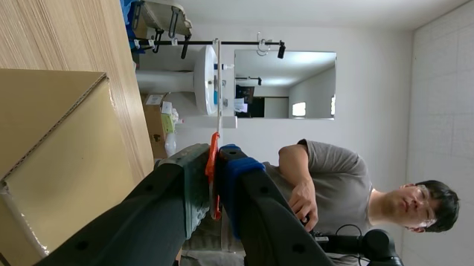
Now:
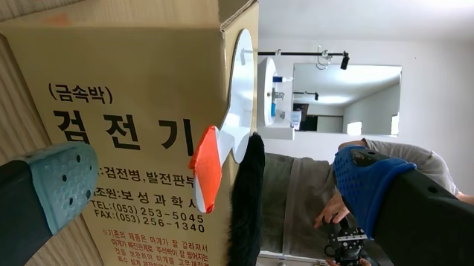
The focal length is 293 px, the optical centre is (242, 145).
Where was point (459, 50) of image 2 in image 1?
[386, 37]
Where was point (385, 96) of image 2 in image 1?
[324, 78]
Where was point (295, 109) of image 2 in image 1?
[239, 94]
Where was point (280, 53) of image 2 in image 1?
[218, 42]
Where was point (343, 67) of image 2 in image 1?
[280, 56]
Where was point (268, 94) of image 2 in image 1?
[210, 82]
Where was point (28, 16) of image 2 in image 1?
out of view
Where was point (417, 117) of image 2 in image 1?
[351, 100]
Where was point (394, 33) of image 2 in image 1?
[328, 20]
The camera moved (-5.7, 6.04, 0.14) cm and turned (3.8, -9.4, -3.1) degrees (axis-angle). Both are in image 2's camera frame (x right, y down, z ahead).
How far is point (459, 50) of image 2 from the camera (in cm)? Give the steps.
Same point in image 1: (386, 37)
Lens distortion: small
With the camera's turn undone = (386, 37) rotated by (-3.8, 9.4, 3.1) degrees = (453, 59)
Disparity in y = 59 - 50 = 9 px, too small to triangulate
Depth: about 216.9 cm
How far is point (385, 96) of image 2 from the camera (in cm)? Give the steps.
Same point in image 1: (324, 78)
Lens distortion: small
With the camera's turn undone = (324, 78) rotated by (-3.8, 9.4, 3.1) degrees = (381, 101)
Disparity in y = 101 - 96 = 5 px, too small to triangulate
Depth: about 246.8 cm
